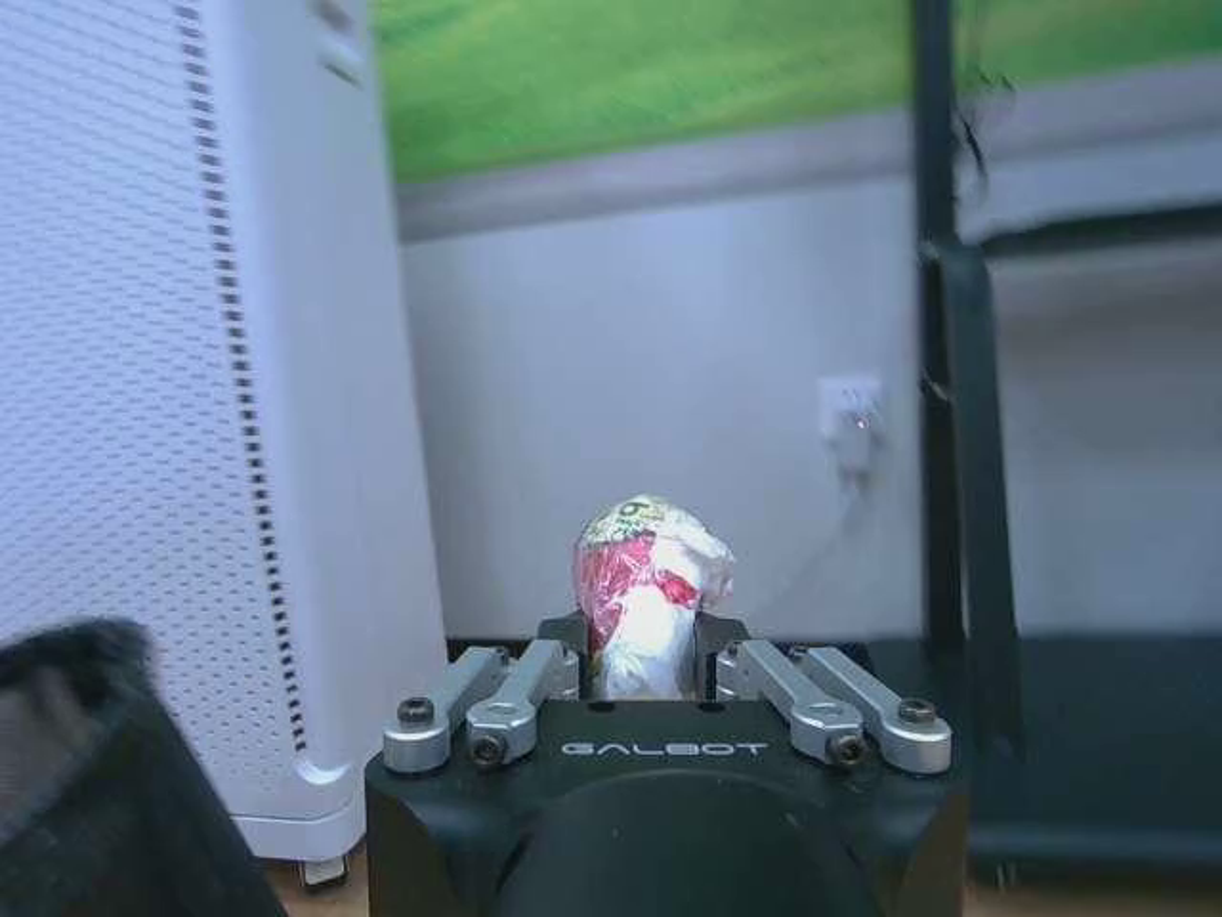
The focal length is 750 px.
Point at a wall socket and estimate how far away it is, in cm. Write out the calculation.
Location: (842, 392)
Opposite edges: (820, 407), (881, 407)
Span in the image = 881 - 820 = 61 px
Real span ≈ 7.9 cm
Depth = focal length × real span / span in the image = 750 × 7.9 / 61 = 97.1 cm
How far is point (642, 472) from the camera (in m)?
1.09
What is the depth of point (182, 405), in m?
0.64
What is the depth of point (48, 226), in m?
0.63
